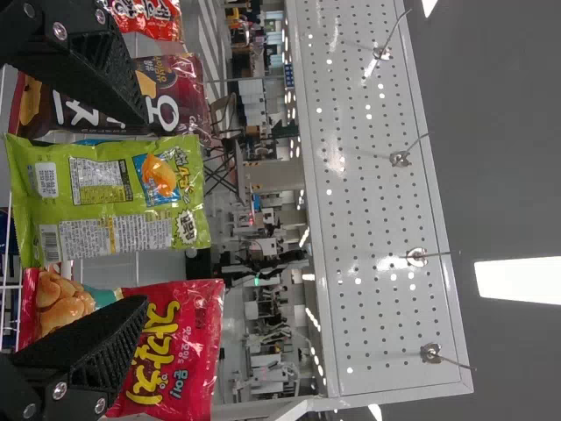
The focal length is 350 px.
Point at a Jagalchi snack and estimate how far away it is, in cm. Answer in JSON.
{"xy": [94, 197], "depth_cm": 41.4}
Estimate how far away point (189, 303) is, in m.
0.435
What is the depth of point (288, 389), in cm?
635.5
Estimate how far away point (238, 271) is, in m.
4.472
